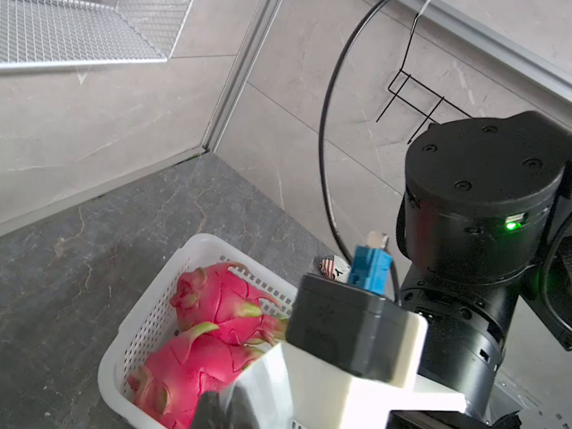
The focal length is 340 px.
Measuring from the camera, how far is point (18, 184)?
1.432ft

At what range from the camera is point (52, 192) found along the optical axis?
50.4cm

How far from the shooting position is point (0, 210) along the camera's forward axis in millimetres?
431

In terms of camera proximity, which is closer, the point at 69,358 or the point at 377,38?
the point at 69,358

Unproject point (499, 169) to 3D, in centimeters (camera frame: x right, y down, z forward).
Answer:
(9.3, -1.9, 17.4)

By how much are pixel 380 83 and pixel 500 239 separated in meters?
0.661

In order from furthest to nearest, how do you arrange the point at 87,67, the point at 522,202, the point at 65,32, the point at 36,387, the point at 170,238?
1. the point at 170,238
2. the point at 87,67
3. the point at 36,387
4. the point at 65,32
5. the point at 522,202

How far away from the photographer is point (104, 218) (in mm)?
543

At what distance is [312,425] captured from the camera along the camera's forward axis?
0.107 meters

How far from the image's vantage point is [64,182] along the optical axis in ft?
1.704

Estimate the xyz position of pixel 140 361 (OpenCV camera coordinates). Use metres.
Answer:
(-0.158, 0.150, 0.342)

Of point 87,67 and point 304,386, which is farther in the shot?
point 87,67

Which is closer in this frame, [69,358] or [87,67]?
[69,358]

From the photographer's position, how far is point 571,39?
0.653 m

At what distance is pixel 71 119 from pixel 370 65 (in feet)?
1.965

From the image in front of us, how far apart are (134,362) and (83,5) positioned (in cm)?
38.4

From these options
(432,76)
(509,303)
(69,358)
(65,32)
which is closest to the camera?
(509,303)

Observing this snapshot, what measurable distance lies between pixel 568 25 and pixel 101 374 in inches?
32.75

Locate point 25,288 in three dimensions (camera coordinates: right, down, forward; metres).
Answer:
(-0.344, 0.091, 0.391)

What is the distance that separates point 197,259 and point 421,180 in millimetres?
354

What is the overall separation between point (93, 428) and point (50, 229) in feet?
0.939

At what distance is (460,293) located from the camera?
0.202 m

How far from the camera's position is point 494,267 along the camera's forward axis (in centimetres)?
19.1
